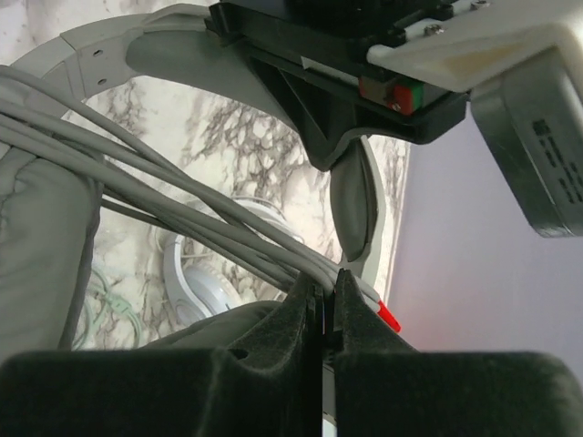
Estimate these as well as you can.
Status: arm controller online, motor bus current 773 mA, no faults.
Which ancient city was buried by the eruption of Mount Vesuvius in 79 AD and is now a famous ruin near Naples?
That city was Pompeii.
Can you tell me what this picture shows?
Black gripper fingers are at the bottom edge, with a bundle of grey cables, grey padded parts and a black bracket above a marble-patterned surface.
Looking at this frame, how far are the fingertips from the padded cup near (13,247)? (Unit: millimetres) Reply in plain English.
Right now, the padded cup near (13,247) is 105 mm from the gripper tips.
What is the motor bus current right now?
The motor bus current is 773 mA.
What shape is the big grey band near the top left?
A curved arch
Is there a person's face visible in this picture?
No, there is no face in view.
